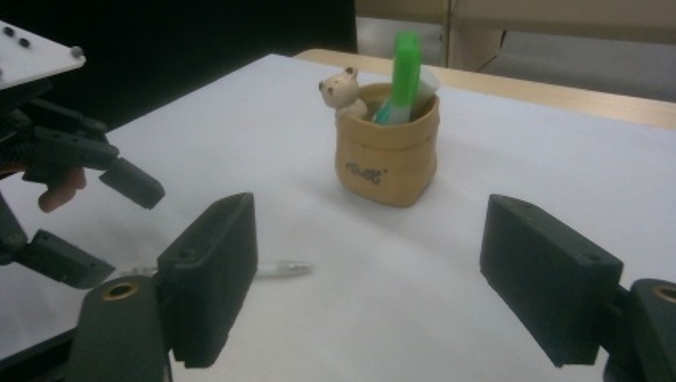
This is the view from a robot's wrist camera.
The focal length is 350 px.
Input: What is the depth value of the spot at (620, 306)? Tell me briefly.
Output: Around 0.06 meters.
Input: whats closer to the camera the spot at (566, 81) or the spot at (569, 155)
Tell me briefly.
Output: Should be the spot at (569, 155).
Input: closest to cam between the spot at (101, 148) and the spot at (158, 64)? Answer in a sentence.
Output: That would be the spot at (101, 148).
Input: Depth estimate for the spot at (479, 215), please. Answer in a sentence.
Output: The spot at (479, 215) sits about 0.26 meters away.
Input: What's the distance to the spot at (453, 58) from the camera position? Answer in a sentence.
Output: The depth is 1.68 meters.
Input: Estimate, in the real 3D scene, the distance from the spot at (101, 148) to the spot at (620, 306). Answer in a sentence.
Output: That's roughly 0.28 meters.
